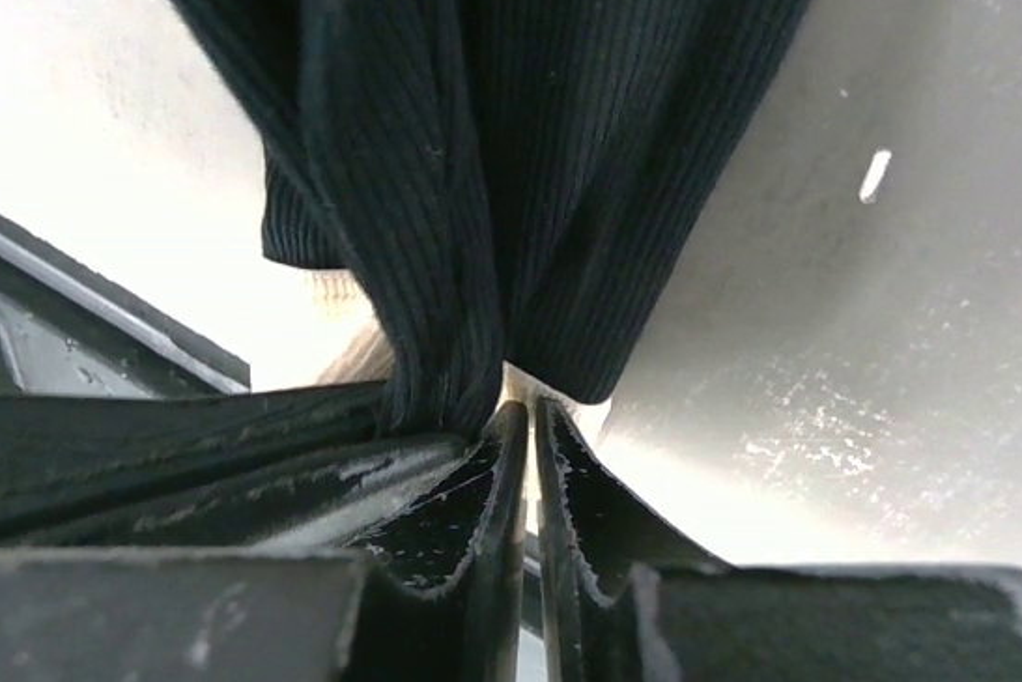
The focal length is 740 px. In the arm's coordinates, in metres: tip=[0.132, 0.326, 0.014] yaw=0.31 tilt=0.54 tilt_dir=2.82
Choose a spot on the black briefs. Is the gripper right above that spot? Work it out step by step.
Black briefs: at (514, 85)
Going straight down, the gripper lands at: (545, 397)
Offset right in the picture: about -0.001 m
Offset up in the picture: about 0.068 m
Picture right, in the arm's axes = (cos(yaw), sin(yaw)) = (cos(0.31), sin(0.31)) = (0.952, 0.305)
Picture up, in the arm's axes = (-sin(yaw), cos(yaw)) = (-0.305, 0.952)
Move = offset right * picture right + offset up * picture up = -0.001 * (0.952, 0.305) + 0.068 * (-0.305, 0.952) = (-0.022, 0.064) m
Target = tip + move = (0.132, 0.326) + (-0.022, 0.064) = (0.110, 0.390) m
Distance to move = sqrt((-0.022)^2 + 0.064^2) = 0.068 m
Lined up (within 0.02 m)? 0.068 >= 0.02, so no
